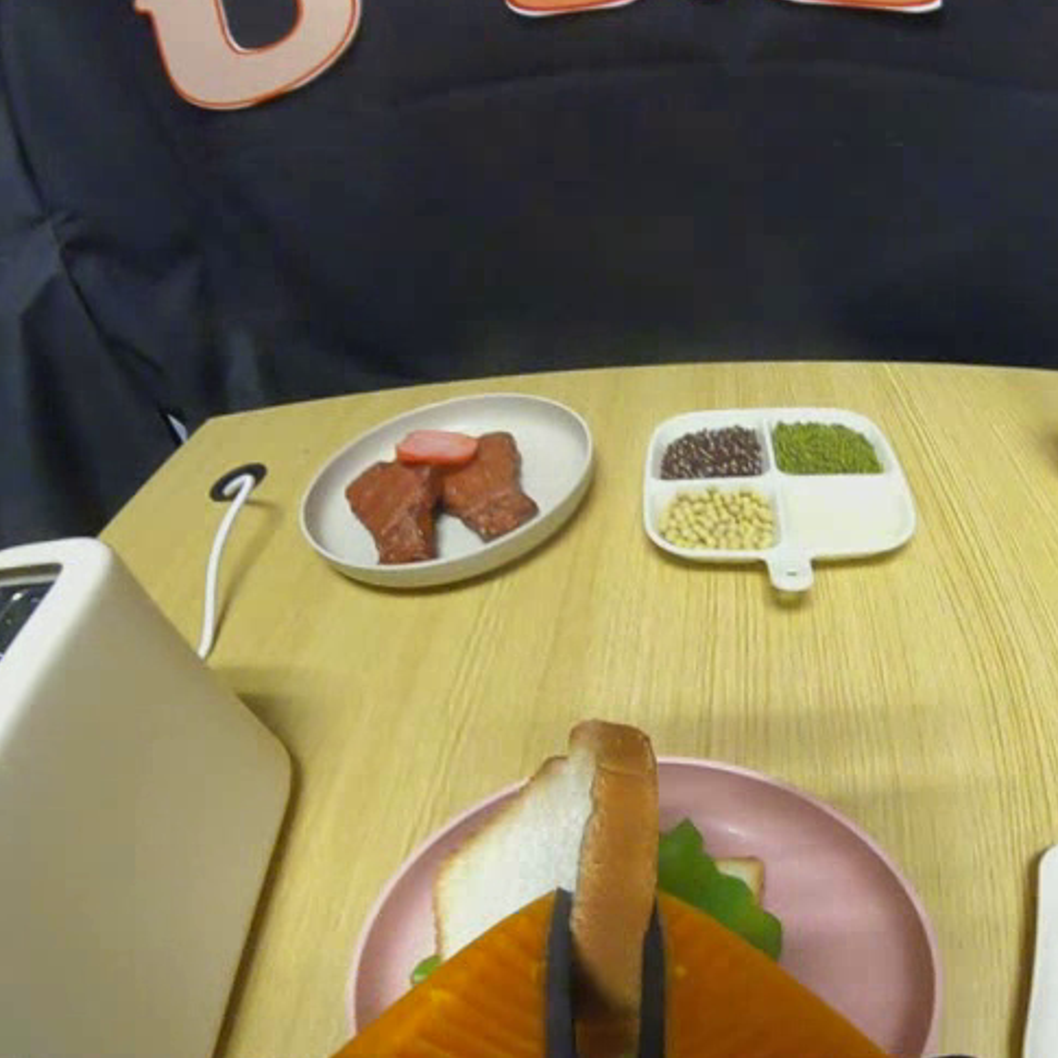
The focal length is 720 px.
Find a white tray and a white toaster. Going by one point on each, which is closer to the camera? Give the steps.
White tray: pixel (845, 513), depth ~ 39.2 cm
White toaster: pixel (51, 797), depth ~ 15.8 cm
Comparison: 15.8 < 39.2
Answer: white toaster
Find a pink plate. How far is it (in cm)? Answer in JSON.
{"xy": [845, 906], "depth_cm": 22.8}
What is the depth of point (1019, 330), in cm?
55.5
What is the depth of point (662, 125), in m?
0.48
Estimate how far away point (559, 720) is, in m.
0.33
